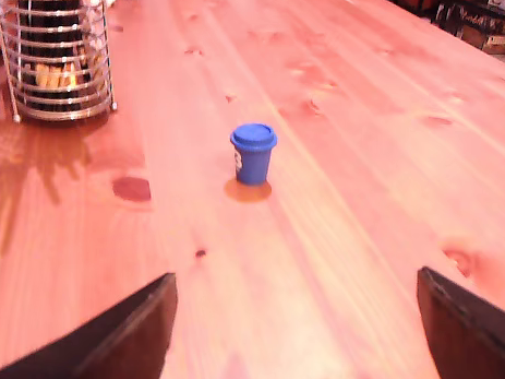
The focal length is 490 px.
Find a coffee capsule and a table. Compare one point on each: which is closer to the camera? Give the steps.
Coffee capsule: at (252, 152), depth ≈ 36.9 cm
Table: at (381, 129), depth ≈ 49.5 cm
Compare the depths: 36.9 < 49.5
Closer: coffee capsule
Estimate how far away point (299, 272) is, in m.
0.313
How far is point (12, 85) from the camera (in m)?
0.433
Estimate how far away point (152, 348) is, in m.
0.110
